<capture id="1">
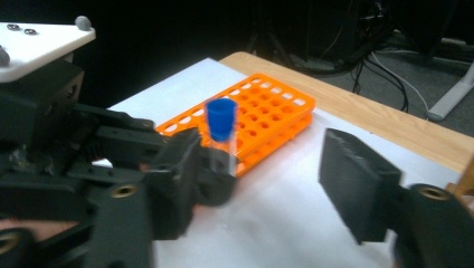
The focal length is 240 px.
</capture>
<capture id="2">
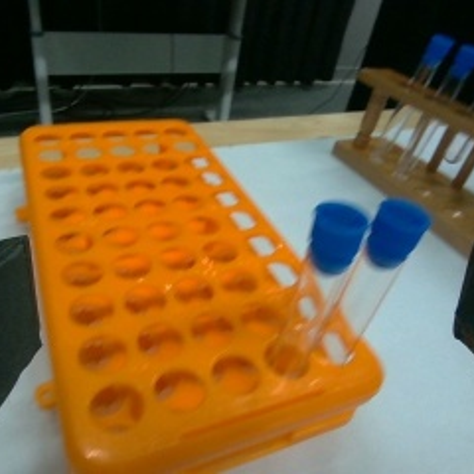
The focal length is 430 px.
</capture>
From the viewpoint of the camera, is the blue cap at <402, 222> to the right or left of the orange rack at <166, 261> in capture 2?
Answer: Right
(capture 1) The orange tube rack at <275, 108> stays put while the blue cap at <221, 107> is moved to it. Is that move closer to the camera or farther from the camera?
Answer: Farther
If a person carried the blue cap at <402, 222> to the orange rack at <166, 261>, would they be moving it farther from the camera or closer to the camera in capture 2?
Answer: Farther
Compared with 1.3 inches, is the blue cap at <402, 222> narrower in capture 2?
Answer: Yes
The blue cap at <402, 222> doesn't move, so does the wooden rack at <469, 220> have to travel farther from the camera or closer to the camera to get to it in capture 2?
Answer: Closer
